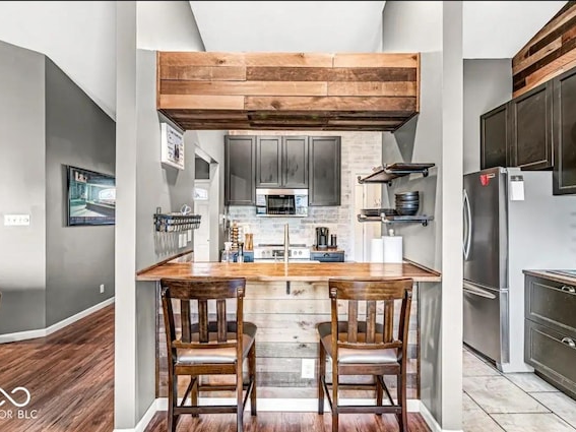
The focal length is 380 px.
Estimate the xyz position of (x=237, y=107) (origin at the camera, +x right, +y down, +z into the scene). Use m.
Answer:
(-0.32, -0.68, 2.42)

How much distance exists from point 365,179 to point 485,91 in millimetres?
1972

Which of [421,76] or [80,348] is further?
[80,348]

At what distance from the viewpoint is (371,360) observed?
2.02 m

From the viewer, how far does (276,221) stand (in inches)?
231

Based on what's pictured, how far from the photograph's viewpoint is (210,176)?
5.33m

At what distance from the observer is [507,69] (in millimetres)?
4016

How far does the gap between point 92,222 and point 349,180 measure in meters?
3.61

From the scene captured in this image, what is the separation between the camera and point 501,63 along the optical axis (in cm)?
400

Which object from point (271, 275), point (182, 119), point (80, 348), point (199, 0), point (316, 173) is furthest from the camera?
point (316, 173)

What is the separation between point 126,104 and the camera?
7.10 ft

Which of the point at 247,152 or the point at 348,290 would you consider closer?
the point at 348,290

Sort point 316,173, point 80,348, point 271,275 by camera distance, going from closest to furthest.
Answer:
point 271,275 → point 80,348 → point 316,173

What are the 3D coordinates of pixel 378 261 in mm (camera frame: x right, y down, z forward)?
(668, 338, 2841)

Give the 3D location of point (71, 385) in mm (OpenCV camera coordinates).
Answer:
(-1642, 1288, 2922)

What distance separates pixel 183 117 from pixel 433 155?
65.0 inches

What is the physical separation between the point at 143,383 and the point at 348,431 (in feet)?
4.17

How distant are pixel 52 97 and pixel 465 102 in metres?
4.45

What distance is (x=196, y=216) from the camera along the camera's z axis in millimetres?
3353

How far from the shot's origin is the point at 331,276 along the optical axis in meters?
2.22

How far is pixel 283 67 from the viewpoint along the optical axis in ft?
7.89

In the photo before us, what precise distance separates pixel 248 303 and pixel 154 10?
1.87 m

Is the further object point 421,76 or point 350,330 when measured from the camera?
point 421,76
